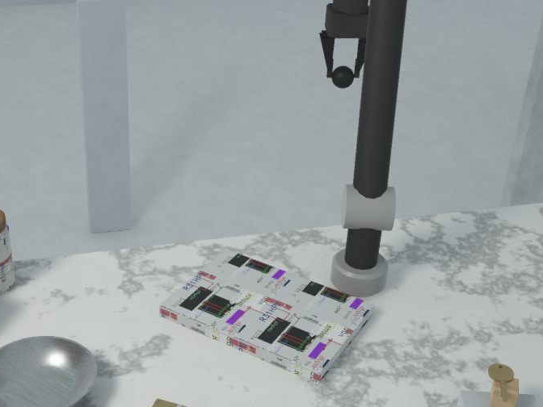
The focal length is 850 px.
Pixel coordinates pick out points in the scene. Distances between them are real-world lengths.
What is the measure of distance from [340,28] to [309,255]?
0.44 m

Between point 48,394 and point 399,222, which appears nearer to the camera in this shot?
point 48,394

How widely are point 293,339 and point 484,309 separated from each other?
0.27 metres

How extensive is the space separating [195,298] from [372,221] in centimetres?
24.0

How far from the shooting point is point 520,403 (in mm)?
918

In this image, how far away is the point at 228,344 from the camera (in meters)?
1.01

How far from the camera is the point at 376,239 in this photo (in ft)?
3.57

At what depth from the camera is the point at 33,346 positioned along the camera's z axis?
0.96m

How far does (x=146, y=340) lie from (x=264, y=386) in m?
0.16

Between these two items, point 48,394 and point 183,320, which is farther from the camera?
point 183,320

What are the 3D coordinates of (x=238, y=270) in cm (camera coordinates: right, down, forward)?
(-4.3, 8.7, 111.8)

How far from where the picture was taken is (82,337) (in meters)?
1.01

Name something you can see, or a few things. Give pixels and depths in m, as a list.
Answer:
- cube [510, 392]: 0.895 m
- book [269, 314]: 1.041 m
- bowl [37, 373]: 0.947 m

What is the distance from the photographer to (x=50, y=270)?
1122mm

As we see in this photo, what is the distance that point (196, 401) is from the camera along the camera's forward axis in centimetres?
93.0

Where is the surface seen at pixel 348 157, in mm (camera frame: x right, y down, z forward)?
(251, -149, 2774)

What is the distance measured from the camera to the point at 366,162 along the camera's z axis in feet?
3.43
